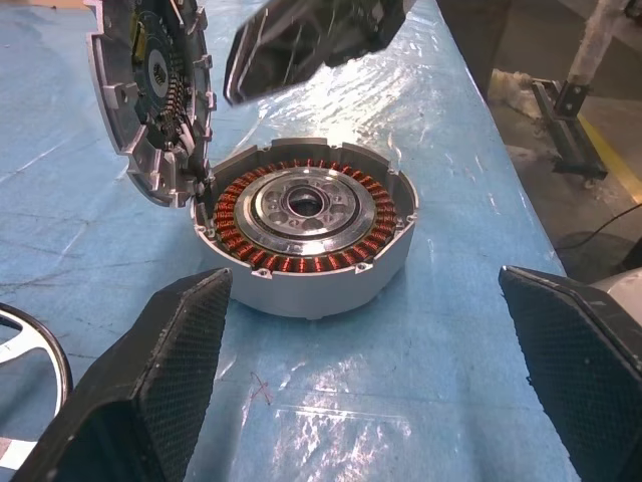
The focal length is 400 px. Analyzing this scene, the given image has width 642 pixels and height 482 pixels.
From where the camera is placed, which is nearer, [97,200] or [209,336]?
[209,336]

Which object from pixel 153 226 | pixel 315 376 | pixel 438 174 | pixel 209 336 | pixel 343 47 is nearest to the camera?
pixel 209 336

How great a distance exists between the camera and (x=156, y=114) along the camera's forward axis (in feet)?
0.44

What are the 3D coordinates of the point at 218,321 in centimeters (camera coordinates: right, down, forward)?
(-2.6, 1.9, 9.6)

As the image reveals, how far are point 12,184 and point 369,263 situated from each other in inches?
8.29

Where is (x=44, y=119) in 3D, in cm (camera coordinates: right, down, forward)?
(-20.1, -8.9, 27.7)

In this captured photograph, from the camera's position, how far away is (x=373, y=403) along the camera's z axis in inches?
5.13

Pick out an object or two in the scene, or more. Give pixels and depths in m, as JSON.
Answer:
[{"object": "shiny hub", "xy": [306, 204], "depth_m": 0.172}]

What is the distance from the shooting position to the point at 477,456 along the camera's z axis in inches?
4.73

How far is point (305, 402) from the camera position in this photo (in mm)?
130

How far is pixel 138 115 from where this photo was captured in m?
0.12

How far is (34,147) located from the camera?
0.25 m

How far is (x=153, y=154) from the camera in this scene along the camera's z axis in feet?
0.41

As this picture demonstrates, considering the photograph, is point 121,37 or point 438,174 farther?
point 438,174

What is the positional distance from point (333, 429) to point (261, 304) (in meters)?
0.05

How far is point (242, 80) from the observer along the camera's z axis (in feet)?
0.43

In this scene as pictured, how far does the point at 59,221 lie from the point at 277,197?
0.384 feet

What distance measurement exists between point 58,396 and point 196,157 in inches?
3.80
